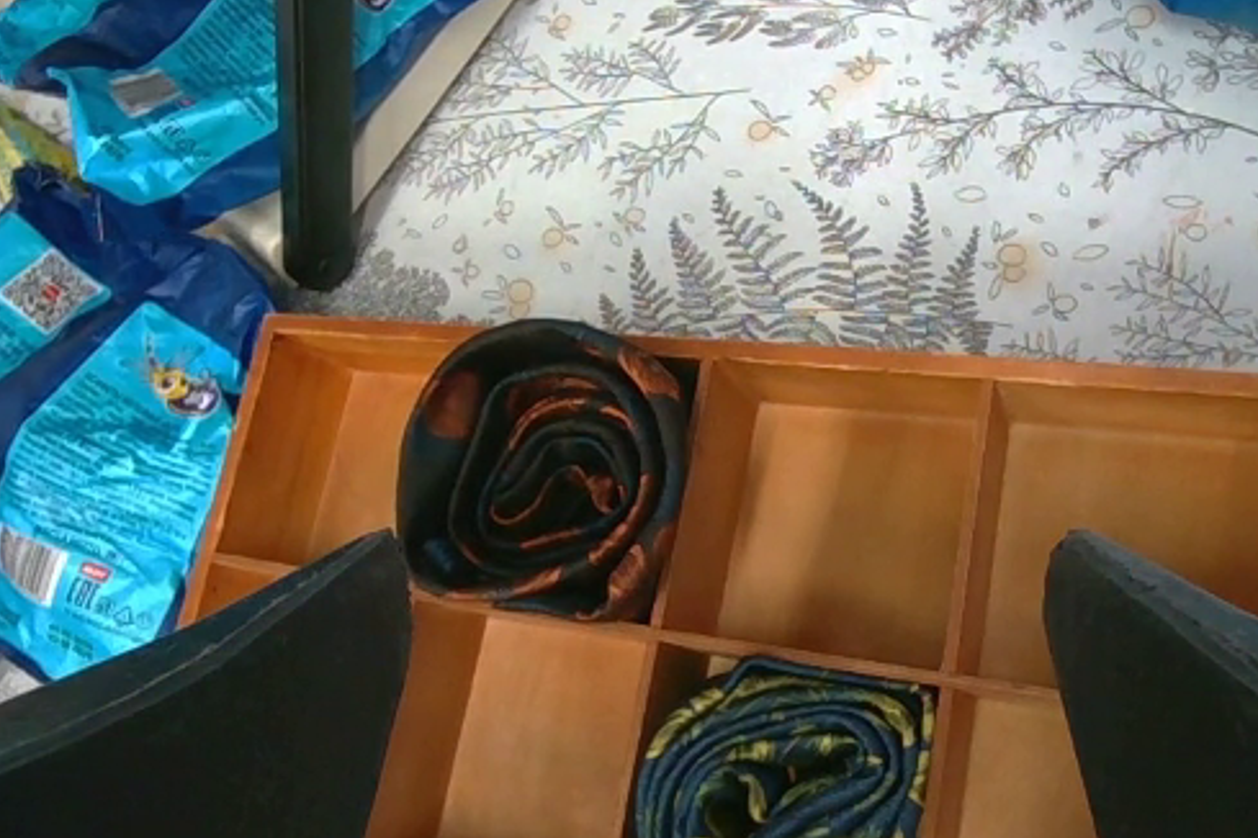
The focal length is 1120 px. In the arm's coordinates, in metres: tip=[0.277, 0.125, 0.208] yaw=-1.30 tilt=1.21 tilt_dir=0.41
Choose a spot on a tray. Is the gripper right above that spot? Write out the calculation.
Tray: at (1176, 389)
Going straight down, the gripper lands at: (932, 664)
Error right in the image ≈ 0.067 m
Error up in the image ≈ 0.068 m
Image right, in the arm's axes = (cos(yaw), sin(yaw)) = (cos(-1.30), sin(-1.30)) = (0.267, -0.964)
Image up, in the arm's axes = (-sin(yaw), cos(yaw)) = (0.964, 0.267)
Move = error right · image right + error up · image up = 0.067 · (0.267, -0.964) + 0.068 · (0.964, 0.267) = (0.083, -0.046) m
Goal = tip + move = (0.277, 0.125) + (0.083, -0.046) = (0.360, 0.079) m
Length of the move = √(0.083² + (-0.046)²) = 0.095 m
Lined up (within 0.02 m)? 0.095 ≥ 0.02, so no
